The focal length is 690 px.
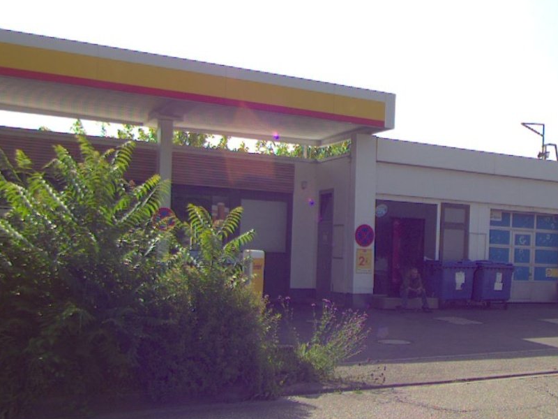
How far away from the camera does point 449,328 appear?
1362cm

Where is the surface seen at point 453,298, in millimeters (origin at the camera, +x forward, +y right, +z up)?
(19513, 5083, -2483)

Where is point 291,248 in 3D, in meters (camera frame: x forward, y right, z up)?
(20.02, 0.39, -1.08)

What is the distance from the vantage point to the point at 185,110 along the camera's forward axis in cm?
1803

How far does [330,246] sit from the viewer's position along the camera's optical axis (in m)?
19.0

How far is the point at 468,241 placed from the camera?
19.9 meters

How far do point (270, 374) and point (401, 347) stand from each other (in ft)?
12.7

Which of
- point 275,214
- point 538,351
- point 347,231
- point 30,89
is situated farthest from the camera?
point 275,214

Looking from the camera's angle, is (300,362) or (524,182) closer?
(300,362)

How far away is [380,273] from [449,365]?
30.0 feet

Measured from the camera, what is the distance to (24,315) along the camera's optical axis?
6871 mm

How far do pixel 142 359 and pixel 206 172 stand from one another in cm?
1201

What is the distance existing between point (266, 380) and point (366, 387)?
1.22 metres

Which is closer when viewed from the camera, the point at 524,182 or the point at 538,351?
the point at 538,351

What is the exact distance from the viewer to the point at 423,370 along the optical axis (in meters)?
9.18

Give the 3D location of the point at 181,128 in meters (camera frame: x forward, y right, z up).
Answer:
(24.24, -3.28, 2.60)

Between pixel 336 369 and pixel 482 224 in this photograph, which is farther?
pixel 482 224

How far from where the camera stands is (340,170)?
18589 millimetres

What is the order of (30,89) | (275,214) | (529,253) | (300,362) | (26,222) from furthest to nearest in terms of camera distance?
(529,253)
(275,214)
(30,89)
(300,362)
(26,222)

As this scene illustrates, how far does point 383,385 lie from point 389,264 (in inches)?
406

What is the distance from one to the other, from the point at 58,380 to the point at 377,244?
12.6m

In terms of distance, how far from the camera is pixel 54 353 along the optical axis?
267 inches

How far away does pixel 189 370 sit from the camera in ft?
24.3
